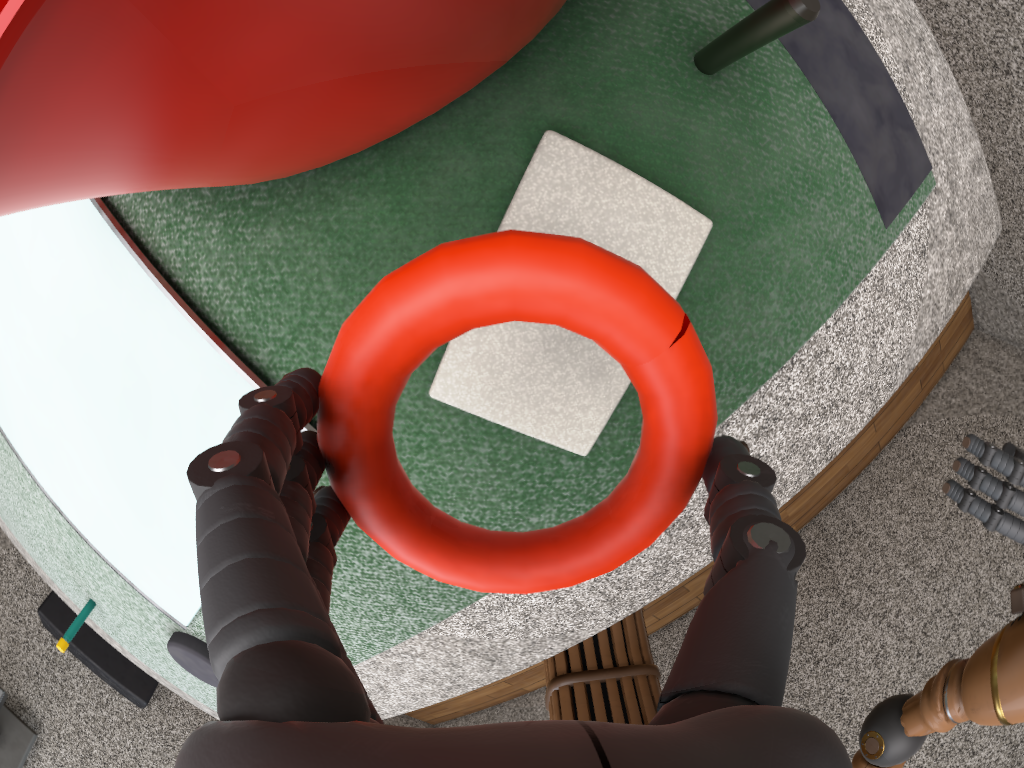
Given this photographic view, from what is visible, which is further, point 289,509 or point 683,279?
point 683,279

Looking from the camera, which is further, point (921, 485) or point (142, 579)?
point (921, 485)

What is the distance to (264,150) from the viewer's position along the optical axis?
13.9 cm

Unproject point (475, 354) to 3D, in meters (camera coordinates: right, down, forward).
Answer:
(-0.025, -0.020, 0.276)

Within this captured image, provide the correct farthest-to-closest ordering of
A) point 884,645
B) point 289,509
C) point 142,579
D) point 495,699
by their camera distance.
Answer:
point 495,699, point 884,645, point 142,579, point 289,509

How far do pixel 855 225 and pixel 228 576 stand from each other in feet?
1.382

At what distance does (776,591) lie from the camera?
64 mm

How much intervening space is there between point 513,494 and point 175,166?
1.035 ft

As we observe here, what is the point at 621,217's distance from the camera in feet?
0.797

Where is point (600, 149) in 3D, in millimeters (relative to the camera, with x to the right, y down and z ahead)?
(57, -152, 233)

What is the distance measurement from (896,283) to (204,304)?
63.0 cm

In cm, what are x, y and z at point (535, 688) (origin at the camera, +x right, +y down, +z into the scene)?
(13.1, 169.6, 185.1)

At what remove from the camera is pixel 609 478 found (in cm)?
32.8

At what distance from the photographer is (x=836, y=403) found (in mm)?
320

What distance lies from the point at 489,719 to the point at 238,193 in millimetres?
2695

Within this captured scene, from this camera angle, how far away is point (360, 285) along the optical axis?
10.36 inches

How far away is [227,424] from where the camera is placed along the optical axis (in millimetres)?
291

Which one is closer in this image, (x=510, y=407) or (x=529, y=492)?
(x=510, y=407)

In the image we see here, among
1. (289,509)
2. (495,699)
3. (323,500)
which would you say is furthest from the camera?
(495,699)

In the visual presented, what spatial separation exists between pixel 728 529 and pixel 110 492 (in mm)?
613

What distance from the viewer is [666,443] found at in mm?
123

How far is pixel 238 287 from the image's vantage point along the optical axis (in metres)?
0.258

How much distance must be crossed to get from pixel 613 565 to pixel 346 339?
120 millimetres
